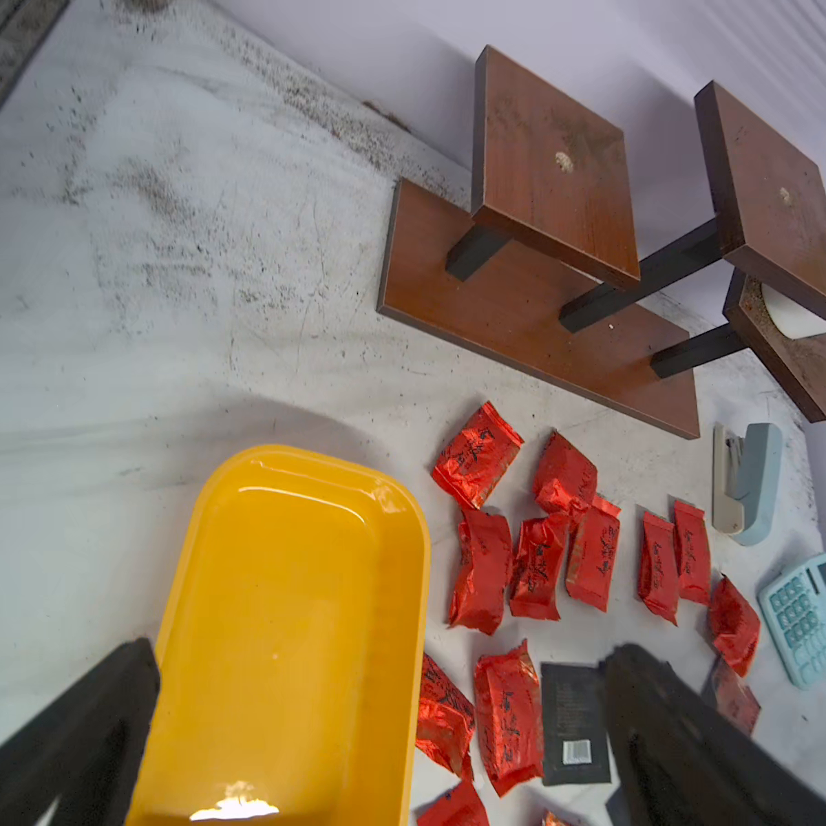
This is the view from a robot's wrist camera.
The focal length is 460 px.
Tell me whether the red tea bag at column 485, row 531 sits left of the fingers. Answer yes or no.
no
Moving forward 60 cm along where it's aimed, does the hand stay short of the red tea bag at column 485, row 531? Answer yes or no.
no
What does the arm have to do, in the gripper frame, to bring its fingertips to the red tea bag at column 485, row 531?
9.0 cm right, 18.9 cm down, 25.7 cm forward
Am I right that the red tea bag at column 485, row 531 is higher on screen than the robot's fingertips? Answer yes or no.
yes
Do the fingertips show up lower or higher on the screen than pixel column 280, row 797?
higher
